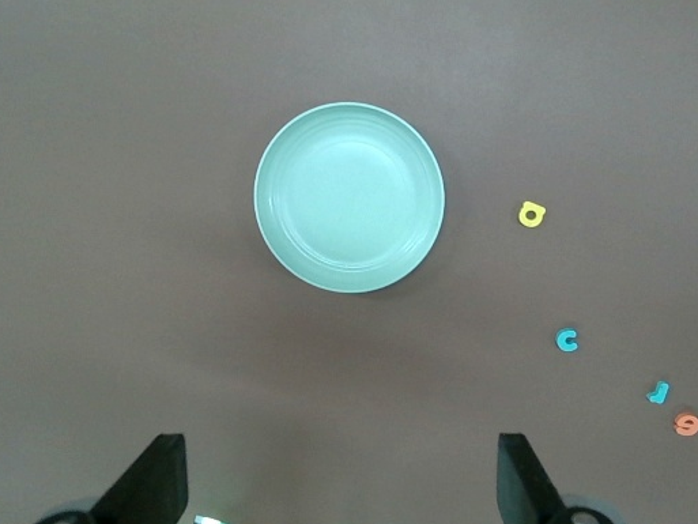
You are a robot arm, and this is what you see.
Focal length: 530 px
Is the surface at x=174, y=497 nearer to the camera than the surface at x=359, y=256, or the other way round?
Answer: The surface at x=174, y=497.
Could you estimate how far the surface at x=230, y=379 is from the camera?
Answer: 63.2 cm.
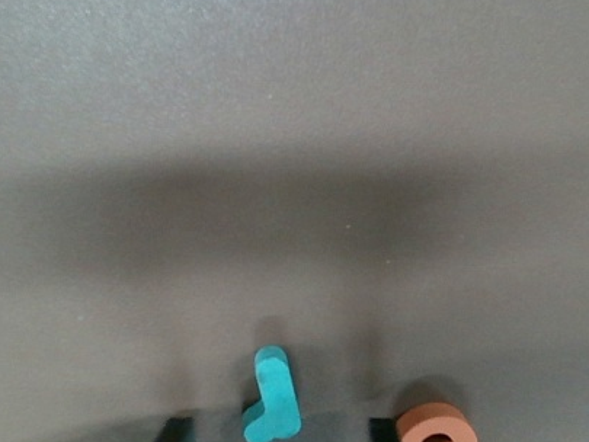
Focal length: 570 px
Could you estimate how far the surface at x=531, y=28 is from the camera?
Answer: 14.4 cm.
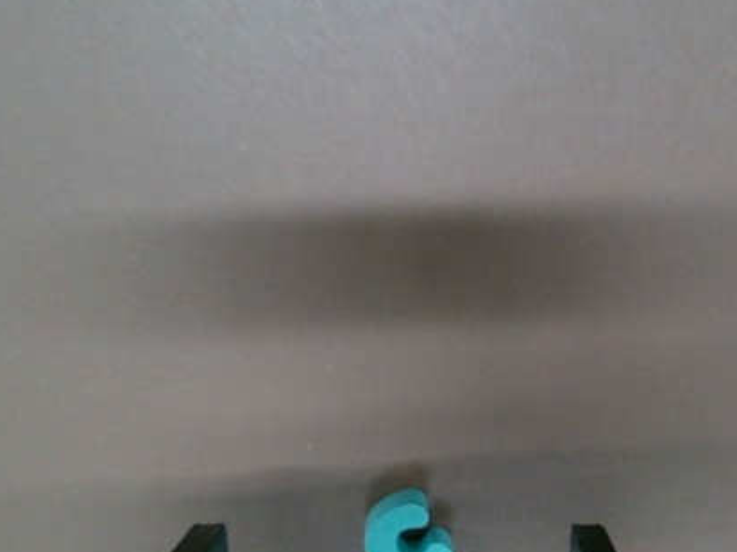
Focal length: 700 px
Could you estimate how far the surface at x=566, y=449 is from the camera?
Answer: 18.7 cm.
